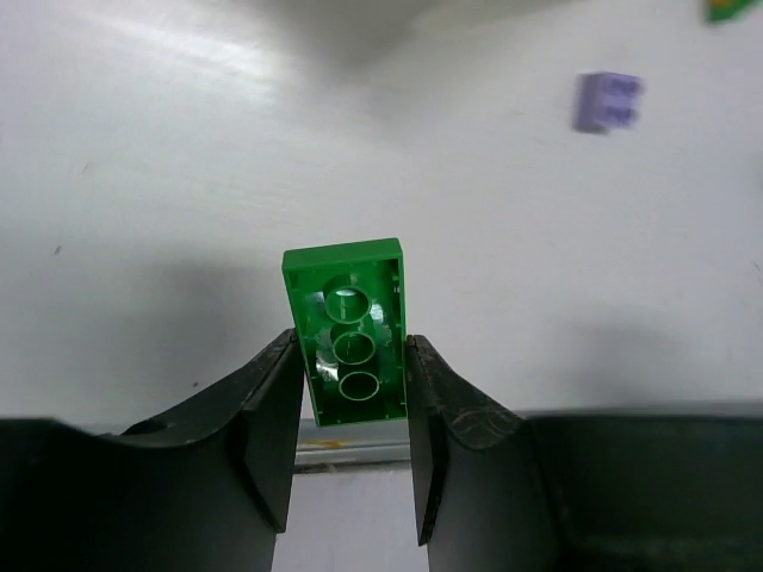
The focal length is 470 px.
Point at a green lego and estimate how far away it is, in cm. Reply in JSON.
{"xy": [346, 292], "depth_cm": 13.4}
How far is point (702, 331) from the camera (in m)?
0.431
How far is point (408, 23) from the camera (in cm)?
25.0
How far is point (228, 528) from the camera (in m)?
0.070
